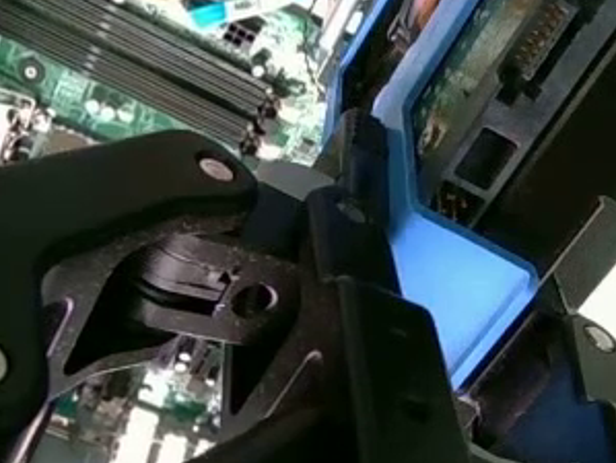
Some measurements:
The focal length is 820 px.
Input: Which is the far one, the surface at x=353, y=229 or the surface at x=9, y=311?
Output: surface at x=353, y=229
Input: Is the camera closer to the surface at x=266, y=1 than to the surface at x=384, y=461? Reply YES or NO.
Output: NO.
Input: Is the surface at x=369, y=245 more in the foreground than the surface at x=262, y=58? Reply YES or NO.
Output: YES.
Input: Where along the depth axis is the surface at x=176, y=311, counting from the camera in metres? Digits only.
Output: 0.108
